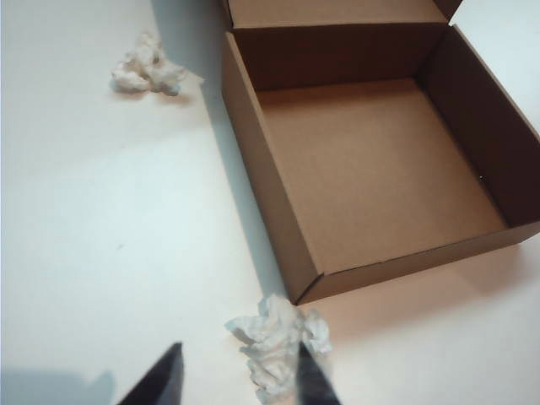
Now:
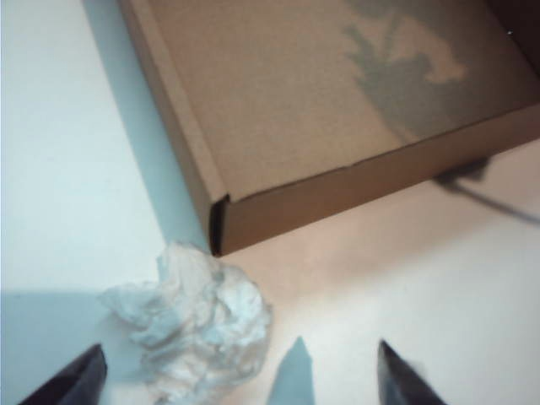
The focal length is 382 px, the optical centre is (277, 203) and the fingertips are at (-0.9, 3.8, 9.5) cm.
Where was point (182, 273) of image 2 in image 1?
[279, 312]
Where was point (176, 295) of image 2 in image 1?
[277, 325]
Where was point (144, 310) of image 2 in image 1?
[258, 331]
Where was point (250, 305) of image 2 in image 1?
[324, 332]
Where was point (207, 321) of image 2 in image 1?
[297, 340]
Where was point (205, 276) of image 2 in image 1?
[293, 315]
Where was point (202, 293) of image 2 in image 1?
[293, 324]
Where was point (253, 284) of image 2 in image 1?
[325, 321]
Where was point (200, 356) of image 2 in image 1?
[287, 363]
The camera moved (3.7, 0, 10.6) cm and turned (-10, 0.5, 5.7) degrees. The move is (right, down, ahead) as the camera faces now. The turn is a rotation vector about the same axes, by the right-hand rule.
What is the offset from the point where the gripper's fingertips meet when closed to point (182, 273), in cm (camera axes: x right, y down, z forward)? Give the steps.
Same point in image 1: (279, 312)
Lens distortion: small
With the camera's turn undone = (279, 312) rotated by (10, -0.5, -5.7) degrees = (283, 242)
Parallax in x = 283 - 182 = 101 px
Pixels from centre = 283 - 277 = 6 px
Depth = (focal length * move right - pixels from centre * move ahead) / parallax = (382 * 3.7 - 6 * 10.6) / 101 = (1413.4 - 63.6) / 101 = 1349.8 / 101 = 13.4 cm
Right of the camera = (x - centre x) * depth / focal length = (182 - 277) * 13.4 / 382 = -3.3 cm
Down from the camera = (y - centre y) * depth / focal length = (273 - 203) * 13.4 / 382 = 2.5 cm
Offset = (right, down, depth) - fingertips = (-3.3, 2.5, 13.4) - (-0.9, 3.8, 9.5) = (-2.4, -1.3, 3.9) cm
Between the fingers? no
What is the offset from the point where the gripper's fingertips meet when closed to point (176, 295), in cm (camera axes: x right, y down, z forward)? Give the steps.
Same point in image 1: (277, 325)
Lens distortion: small
With the camera's turn undone = (277, 325) rotated by (10, -0.5, -5.7) degrees = (282, 254)
Parallax in x = 282 - 176 = 106 px
Pixels from centre = 282 - 277 = 5 px
Depth = (focal length * move right - pixels from centre * move ahead) / parallax = (382 * 3.7 - 5 * 10.6) / 106 = (1413.4 - 53) / 106 = 1360.4 / 106 = 12.8 cm
Right of the camera = (x - centre x) * depth / focal length = (176 - 277) * 12.8 / 382 = -3.4 cm
Down from the camera = (y - centre y) * depth / focal length = (295 - 203) * 12.8 / 382 = 3.1 cm
Offset = (right, down, depth) - fingertips = (-3.4, 3.1, 12.8) - (-0.9, 3.8, 9.5) = (-2.5, -0.7, 3.3) cm
Between the fingers? no
